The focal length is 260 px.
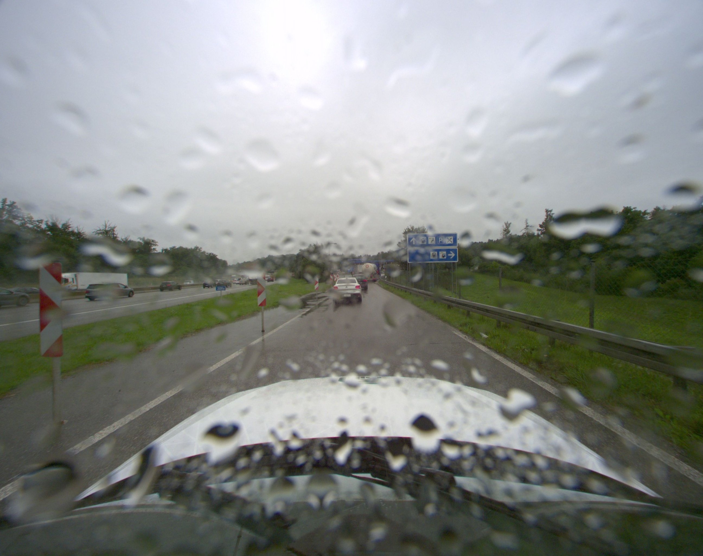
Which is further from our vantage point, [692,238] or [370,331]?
[692,238]

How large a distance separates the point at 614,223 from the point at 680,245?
15.1 metres

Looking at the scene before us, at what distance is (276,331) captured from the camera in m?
7.79

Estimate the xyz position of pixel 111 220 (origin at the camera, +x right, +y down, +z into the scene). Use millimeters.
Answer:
(-2899, -655, 3110)

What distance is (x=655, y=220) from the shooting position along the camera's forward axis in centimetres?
6307

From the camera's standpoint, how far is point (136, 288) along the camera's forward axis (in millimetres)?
3174

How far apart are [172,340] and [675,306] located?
52.4 m

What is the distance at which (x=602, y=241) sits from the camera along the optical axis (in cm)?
6517

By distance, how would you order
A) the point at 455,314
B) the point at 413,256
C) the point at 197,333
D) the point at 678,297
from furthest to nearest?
the point at 678,297, the point at 413,256, the point at 455,314, the point at 197,333

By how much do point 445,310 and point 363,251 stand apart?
3523 centimetres

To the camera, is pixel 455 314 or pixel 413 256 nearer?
pixel 455 314

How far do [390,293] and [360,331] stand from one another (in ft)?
47.1

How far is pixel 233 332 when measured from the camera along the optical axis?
24.6 ft

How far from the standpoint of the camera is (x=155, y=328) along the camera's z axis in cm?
848

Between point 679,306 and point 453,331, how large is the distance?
151ft

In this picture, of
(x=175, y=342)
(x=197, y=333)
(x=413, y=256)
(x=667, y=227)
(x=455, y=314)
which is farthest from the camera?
(x=667, y=227)

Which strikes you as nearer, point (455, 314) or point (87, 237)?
point (87, 237)

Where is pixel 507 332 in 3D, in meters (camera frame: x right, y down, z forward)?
(3.64, 1.33, 6.35)

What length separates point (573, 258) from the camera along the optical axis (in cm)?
7399

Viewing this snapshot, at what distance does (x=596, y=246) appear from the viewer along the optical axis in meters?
66.9

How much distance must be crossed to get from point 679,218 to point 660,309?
44155 mm

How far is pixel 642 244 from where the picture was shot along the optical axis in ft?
192

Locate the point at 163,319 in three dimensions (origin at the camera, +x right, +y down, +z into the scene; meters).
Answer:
(-7.27, 1.60, 9.92)
